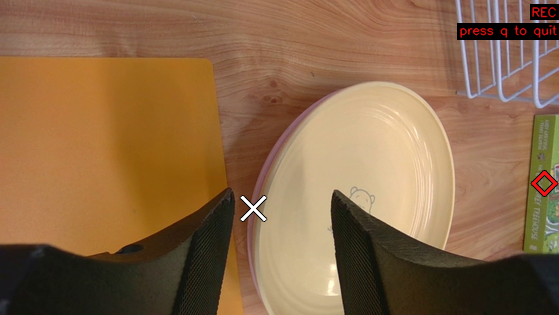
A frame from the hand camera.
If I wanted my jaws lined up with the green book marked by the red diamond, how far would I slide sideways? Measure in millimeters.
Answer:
right by 352 mm
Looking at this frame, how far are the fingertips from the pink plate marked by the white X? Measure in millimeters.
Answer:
30 mm
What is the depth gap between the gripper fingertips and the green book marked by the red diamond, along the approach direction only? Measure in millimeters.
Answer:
140 mm
